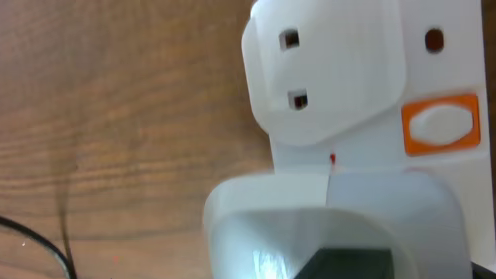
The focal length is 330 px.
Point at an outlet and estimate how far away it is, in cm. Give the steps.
Location: (322, 45)
Edges: (246, 73), (405, 73)
Apparent span = 405 - 246 = 159 px
Physical span ≈ 4.8 cm
Distance = focal length × physical span / apparent span = 330 × 4.8 / 159 = 10.0 cm
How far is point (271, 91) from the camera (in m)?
0.104
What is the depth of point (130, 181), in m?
0.171
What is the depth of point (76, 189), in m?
0.188
